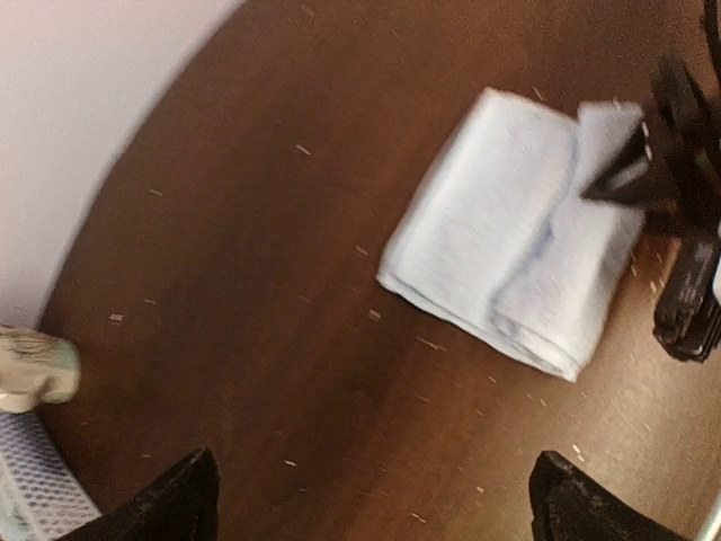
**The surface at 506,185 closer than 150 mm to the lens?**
No

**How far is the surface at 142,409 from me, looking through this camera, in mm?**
291 mm

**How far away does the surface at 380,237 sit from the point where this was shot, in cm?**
27.2 cm

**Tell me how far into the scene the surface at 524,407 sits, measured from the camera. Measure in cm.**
21.6 cm

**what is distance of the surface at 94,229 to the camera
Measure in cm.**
37.9 cm

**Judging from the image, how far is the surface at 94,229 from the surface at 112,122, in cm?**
14.1 cm

